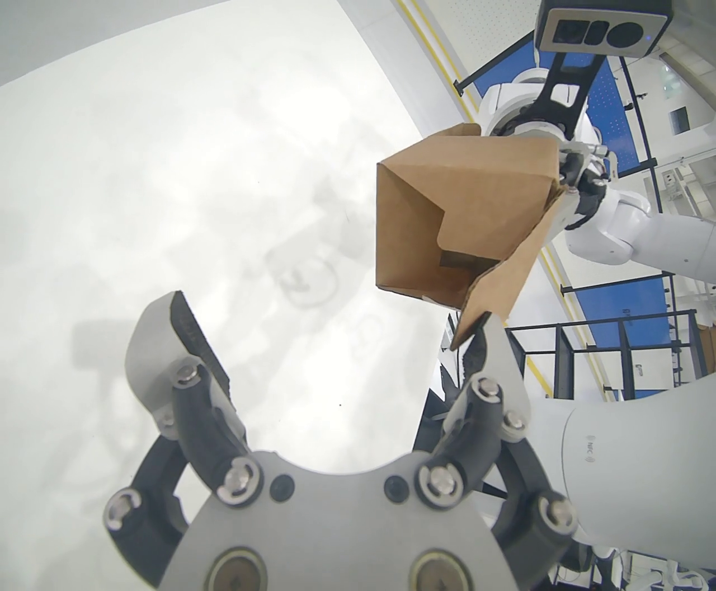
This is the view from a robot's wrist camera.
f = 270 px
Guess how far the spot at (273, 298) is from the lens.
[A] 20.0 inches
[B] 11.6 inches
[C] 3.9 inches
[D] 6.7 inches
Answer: B
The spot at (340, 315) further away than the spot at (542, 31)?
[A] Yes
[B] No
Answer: A
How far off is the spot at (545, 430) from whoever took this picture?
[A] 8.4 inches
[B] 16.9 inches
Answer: B
